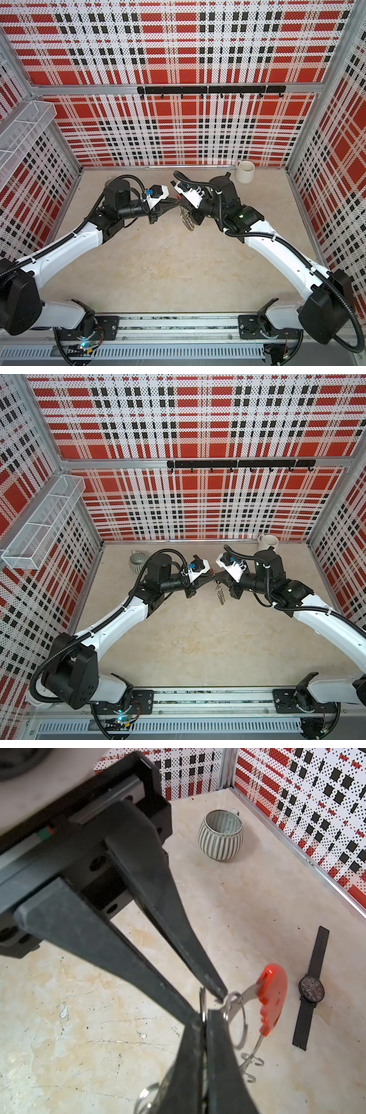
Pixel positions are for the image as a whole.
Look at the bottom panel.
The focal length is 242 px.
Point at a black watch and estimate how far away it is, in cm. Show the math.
Position in the image: (310, 987)
Edge pixels: (305, 1049), (316, 936)
Size in pixels = sqrt((316 - 305)^2 + (1049 - 936)^2) = 114 px
True size ≈ 19.0 cm
Depth = focal length * true size / size in pixels = 242 * 19.0 / 114 = 40.3 cm
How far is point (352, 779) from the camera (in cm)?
49.4
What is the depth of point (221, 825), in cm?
57.0
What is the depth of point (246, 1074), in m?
0.33
